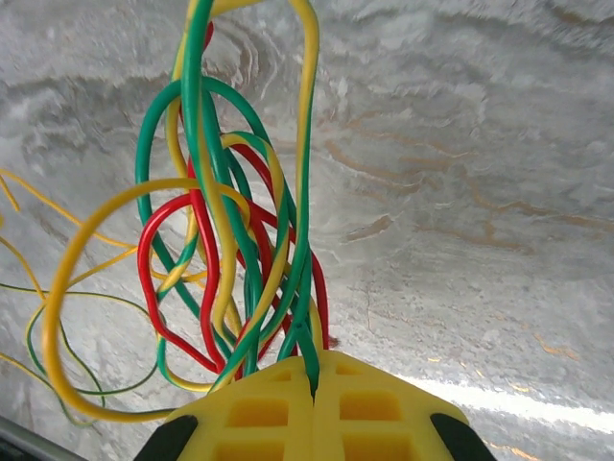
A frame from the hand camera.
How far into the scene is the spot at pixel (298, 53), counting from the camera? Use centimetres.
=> Roughly 19.7 cm
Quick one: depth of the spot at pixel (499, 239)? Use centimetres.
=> Roughly 15.4 cm
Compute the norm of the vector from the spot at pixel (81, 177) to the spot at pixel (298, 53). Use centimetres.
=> Roughly 21.4 cm
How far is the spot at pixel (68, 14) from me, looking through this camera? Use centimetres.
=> Roughly 29.9 cm
